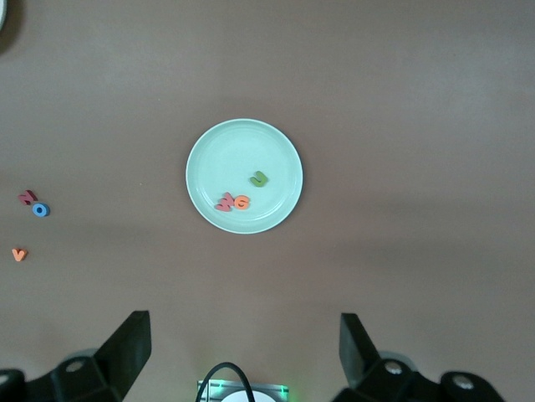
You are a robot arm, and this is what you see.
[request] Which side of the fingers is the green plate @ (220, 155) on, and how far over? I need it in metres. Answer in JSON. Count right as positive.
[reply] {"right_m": -0.07}
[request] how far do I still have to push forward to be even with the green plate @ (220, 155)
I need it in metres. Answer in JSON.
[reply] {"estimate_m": 0.41}
